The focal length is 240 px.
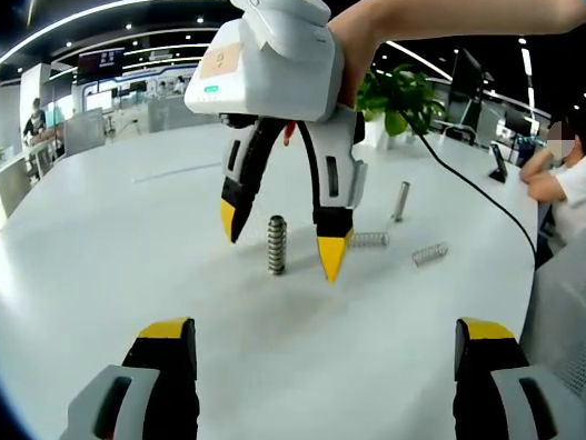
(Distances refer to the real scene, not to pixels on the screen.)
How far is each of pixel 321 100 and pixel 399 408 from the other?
0.192m

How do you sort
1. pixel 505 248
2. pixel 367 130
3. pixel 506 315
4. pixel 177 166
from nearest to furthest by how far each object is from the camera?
pixel 506 315 < pixel 505 248 < pixel 177 166 < pixel 367 130

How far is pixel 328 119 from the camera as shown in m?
0.135

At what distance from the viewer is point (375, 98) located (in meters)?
0.593

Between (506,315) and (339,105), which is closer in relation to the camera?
(339,105)

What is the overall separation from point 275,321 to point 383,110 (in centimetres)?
65.1

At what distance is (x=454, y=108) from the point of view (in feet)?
4.385

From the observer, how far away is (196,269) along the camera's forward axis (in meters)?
0.216

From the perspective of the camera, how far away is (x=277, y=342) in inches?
6.10

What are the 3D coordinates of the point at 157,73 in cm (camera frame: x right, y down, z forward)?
(-338.0, -345.3, 416.3)

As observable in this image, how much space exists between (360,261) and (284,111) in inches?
7.16

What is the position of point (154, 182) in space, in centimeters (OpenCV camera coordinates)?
(-26.9, -7.0, 39.3)

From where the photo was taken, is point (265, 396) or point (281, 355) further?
point (281, 355)

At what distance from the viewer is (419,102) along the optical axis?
574 millimetres

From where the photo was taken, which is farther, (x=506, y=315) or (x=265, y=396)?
(x=506, y=315)

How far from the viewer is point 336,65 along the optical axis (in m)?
0.105

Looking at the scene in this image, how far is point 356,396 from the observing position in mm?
117

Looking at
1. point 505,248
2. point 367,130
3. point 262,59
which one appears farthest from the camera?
point 367,130

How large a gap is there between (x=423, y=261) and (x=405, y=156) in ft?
1.809

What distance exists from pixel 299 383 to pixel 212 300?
10.0 cm

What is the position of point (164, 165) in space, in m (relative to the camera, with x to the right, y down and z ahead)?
(-0.304, -0.126, 0.481)

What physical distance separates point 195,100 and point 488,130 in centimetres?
602.6

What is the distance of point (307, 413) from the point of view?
108mm
